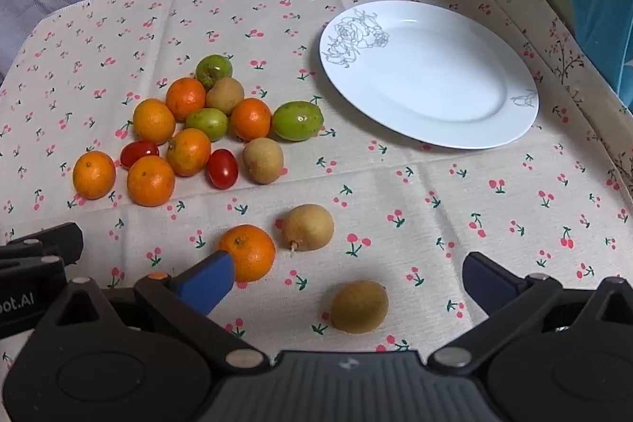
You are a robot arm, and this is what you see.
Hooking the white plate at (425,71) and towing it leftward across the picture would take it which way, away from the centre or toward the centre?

Toward the centre

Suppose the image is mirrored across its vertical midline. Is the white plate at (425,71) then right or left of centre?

Left

